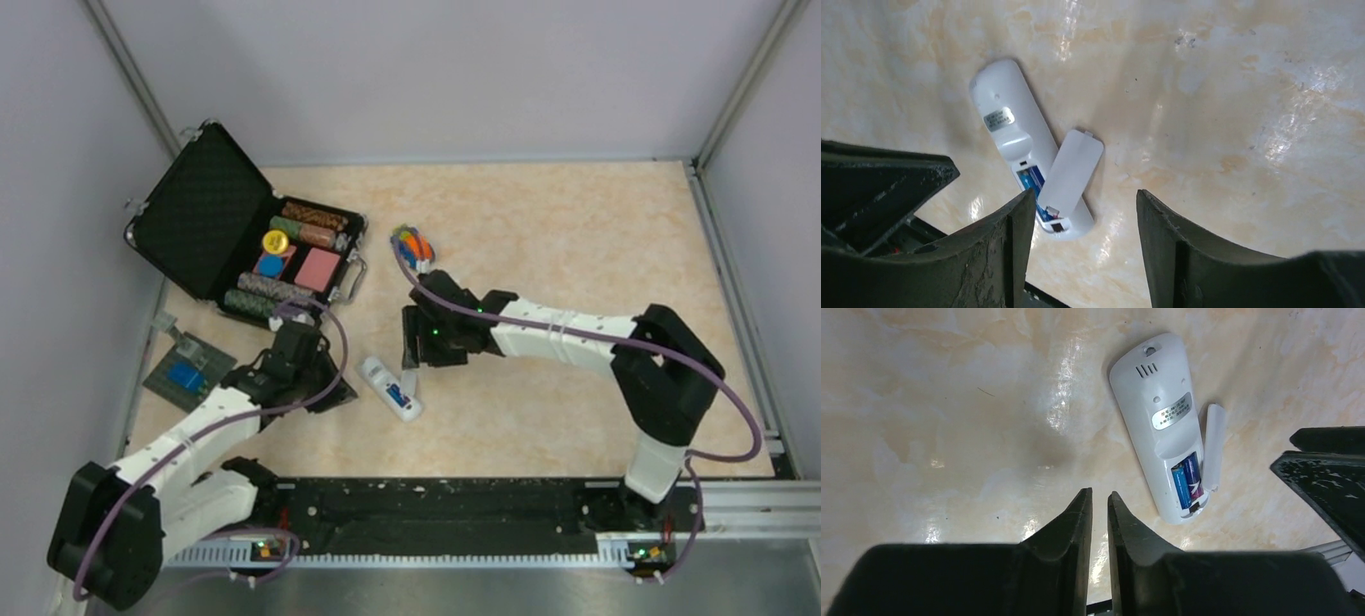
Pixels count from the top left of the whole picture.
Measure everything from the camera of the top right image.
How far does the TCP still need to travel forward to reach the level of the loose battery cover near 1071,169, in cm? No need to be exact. About 4 centimetres along the axis.
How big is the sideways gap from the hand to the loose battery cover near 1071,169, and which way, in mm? 11 millimetres left or so.
